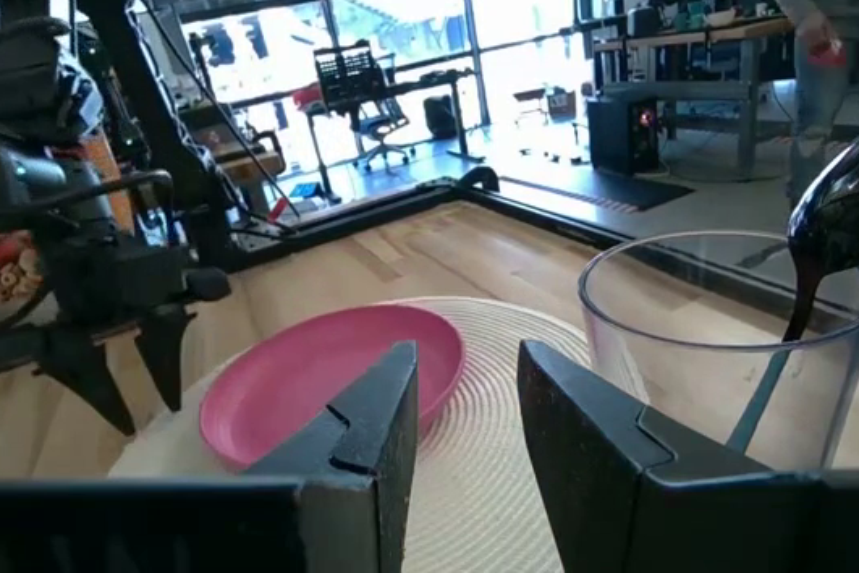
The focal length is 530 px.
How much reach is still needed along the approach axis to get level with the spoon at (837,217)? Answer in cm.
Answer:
About 7.4 cm.
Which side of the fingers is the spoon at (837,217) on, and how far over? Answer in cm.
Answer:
12.5 cm to the right.
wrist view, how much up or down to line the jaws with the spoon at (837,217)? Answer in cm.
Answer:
1.5 cm up.
